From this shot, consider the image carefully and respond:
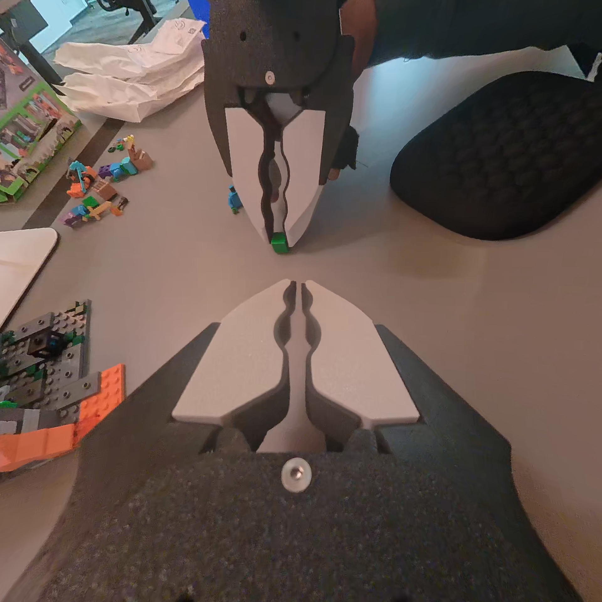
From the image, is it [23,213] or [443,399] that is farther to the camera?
[23,213]

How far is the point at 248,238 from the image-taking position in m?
0.232

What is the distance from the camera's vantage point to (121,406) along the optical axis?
64 millimetres

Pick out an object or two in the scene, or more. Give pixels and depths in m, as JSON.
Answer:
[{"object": "black cushion", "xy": [501, 156], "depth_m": 0.191}, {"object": "desk", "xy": [423, 293], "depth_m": 0.176}, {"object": "printed box", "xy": [29, 136], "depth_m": 0.361}, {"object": "green brick", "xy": [279, 242], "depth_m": 0.204}]

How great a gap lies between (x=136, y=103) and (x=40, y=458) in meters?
0.418

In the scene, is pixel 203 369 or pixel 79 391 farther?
pixel 79 391

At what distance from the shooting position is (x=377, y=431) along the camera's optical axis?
0.062 m

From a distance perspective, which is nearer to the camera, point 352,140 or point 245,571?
point 245,571

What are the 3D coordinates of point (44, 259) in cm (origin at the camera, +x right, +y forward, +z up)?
(-27.6, 27.2, 4.5)

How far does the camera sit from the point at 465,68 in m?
0.281

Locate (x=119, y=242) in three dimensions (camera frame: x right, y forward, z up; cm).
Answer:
(-19.0, 26.6, 6.2)

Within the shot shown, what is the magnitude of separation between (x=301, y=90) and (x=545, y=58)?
302 millimetres

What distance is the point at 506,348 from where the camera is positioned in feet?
0.492

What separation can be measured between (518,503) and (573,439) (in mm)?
124

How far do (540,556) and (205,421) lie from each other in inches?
2.70

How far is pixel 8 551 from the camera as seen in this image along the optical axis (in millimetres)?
153

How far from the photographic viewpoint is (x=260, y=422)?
0.069m

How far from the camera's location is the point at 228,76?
0.489ft
